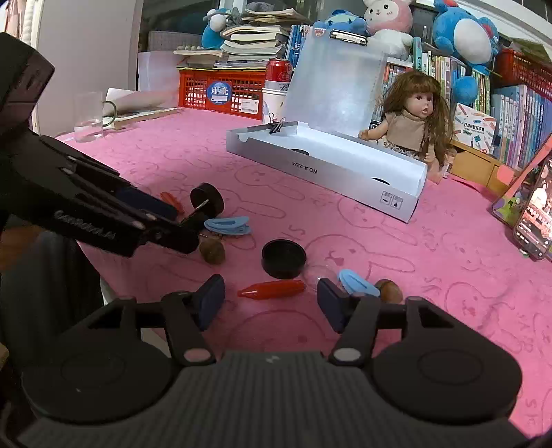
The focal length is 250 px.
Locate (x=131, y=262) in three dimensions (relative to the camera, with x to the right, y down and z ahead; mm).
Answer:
(-111, 34, 178)

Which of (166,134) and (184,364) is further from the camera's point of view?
(166,134)

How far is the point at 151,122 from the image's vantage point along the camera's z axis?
0.57 meters

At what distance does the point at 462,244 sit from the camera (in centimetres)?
25.9

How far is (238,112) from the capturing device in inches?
28.86

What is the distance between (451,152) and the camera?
1.535 ft

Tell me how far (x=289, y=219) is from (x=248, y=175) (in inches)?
4.27

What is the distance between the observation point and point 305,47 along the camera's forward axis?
57.0cm

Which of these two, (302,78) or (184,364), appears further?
(302,78)

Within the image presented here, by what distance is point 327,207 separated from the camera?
0.28 metres

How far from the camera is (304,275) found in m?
0.19

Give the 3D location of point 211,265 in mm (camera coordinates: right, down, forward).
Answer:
(-46, 35, 188)

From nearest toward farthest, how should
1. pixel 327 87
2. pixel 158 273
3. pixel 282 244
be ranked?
pixel 158 273
pixel 282 244
pixel 327 87

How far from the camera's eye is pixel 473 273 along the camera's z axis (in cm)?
21.0

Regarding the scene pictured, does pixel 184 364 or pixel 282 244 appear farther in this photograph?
pixel 282 244

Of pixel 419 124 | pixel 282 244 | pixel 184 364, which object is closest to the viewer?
pixel 184 364

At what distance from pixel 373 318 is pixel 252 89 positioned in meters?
0.74

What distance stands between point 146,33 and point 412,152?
0.87 metres

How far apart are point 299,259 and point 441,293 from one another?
0.441ft

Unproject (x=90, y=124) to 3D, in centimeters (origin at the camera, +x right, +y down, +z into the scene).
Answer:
(-39.2, -20.4, 42.2)

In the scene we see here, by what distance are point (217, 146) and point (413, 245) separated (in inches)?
13.53

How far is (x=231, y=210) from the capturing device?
0.26 metres

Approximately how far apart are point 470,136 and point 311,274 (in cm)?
58.6
